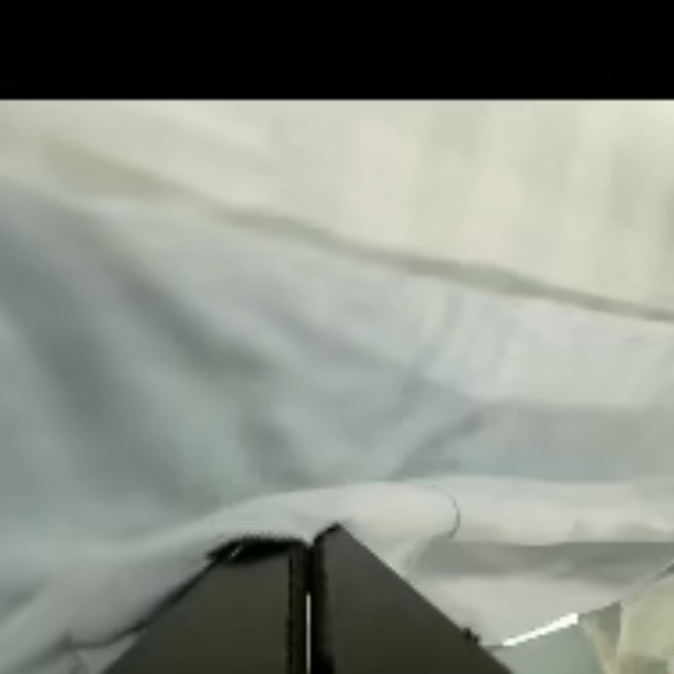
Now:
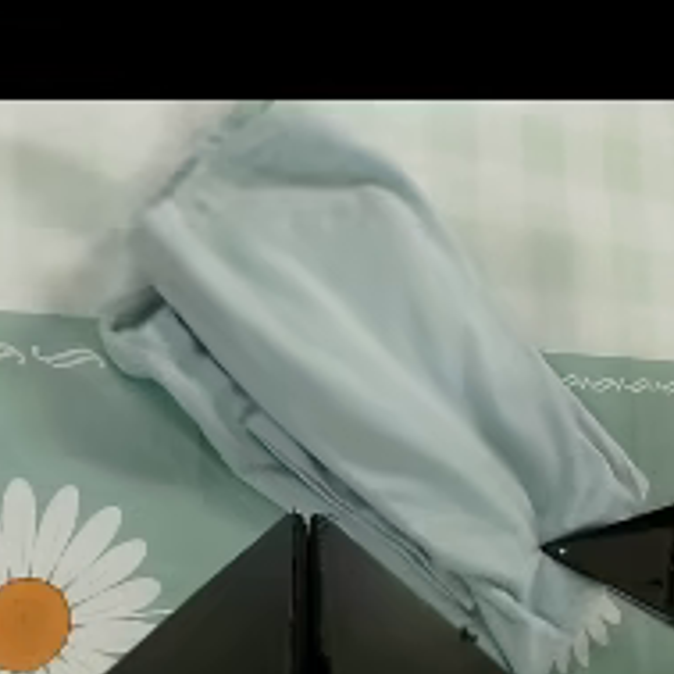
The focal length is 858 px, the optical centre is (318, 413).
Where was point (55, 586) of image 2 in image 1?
out of view
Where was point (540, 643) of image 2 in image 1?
out of view
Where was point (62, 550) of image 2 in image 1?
out of view
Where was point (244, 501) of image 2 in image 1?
out of view
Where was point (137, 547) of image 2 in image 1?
out of view
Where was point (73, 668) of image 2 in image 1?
out of view
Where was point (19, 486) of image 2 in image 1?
out of view
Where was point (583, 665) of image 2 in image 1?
out of view
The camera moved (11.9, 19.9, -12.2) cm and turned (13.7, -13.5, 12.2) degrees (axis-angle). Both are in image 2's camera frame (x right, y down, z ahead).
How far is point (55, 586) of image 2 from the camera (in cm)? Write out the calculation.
In image 1: out of view, so can't triangulate
Depth by eye ≈ 36.2 cm
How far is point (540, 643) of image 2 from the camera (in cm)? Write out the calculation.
In image 1: out of view, so can't triangulate
Depth by eye ≈ 47.7 cm
